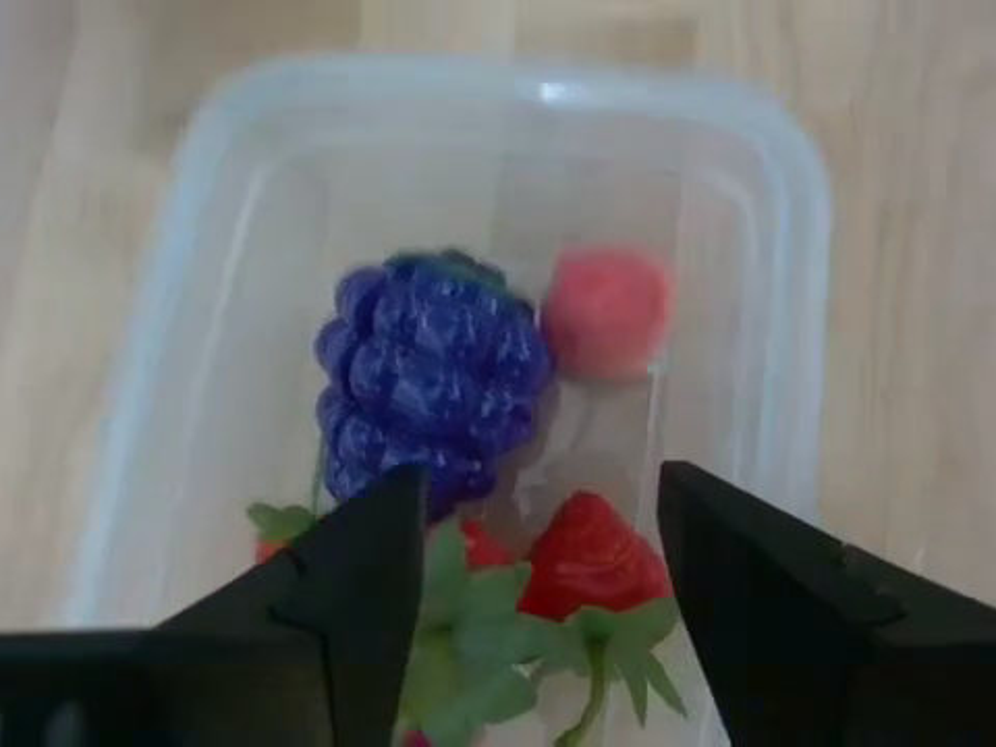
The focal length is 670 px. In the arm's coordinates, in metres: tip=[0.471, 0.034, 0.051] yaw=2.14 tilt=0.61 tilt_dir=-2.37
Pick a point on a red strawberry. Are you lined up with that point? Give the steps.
Red strawberry: pixel (598, 569)
Spot straight below the gripper: (557, 507)
Offset right in the picture ≈ 0.008 m
Offset up in the picture ≈ -0.012 m
Picture right, in the arm's axes = (cos(yaw), sin(yaw)) = (cos(2.14), sin(2.14)) = (-0.539, 0.842)
Picture up, in the arm's axes = (-sin(yaw), cos(yaw)) = (-0.842, -0.539)
Move = offset right × picture right + offset up × picture up = 0.008 × (-0.539, 0.842) + (-0.012) × (-0.842, -0.539) = (0.006, 0.013) m
Goal = tip + move = (0.471, 0.034) + (0.006, 0.013) = (0.477, 0.047) m
Length of the move = √(0.006² + 0.013²) = 0.014 m
Lined up (within 0.02 m)? 0.014 < 0.02, so yes
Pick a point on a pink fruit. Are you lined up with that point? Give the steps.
Pink fruit: pixel (609, 297)
Spot straight below the gripper: (557, 507)
Offset right in the picture ≈ 0.011 m
Offset up in the picture ≈ 0.042 m
Picture right, in the arm's axes = (cos(yaw), sin(yaw)) = (cos(2.14), sin(2.14)) = (-0.539, 0.842)
Picture up, in the arm's axes = (-sin(yaw), cos(yaw)) = (-0.842, -0.539)
Move = offset right × picture right + offset up × picture up = 0.011 × (-0.539, 0.842) + 0.042 × (-0.842, -0.539) = (-0.041, -0.013) m
Goal = tip + move = (0.471, 0.034) + (-0.041, -0.013) = (0.430, 0.021) m
Length of the move = √((-0.041)² + (-0.013)²) = 0.043 m
Lined up (within 0.02 m)? 0.043 ≥ 0.02, so no
